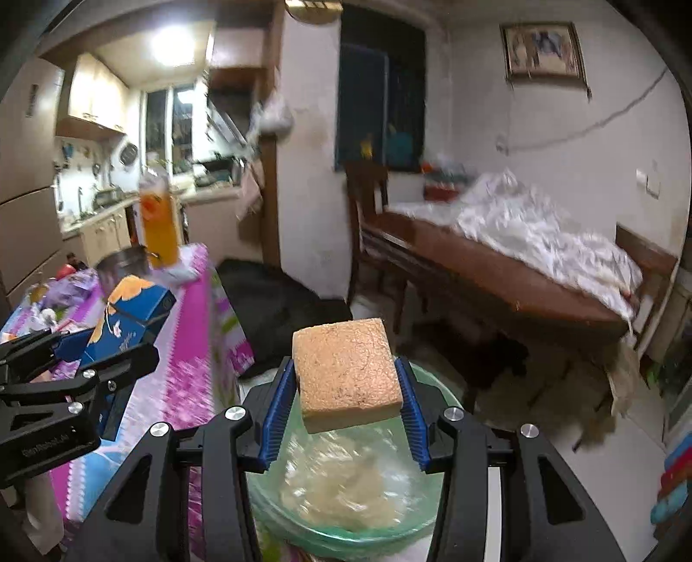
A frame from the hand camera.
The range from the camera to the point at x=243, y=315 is 136 centimetres.
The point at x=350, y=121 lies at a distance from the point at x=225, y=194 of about 94 centimetres.
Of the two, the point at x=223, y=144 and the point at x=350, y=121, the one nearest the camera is the point at x=350, y=121.
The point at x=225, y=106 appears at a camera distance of 170 centimetres.
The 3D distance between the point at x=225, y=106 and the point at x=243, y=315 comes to 184 centimetres.
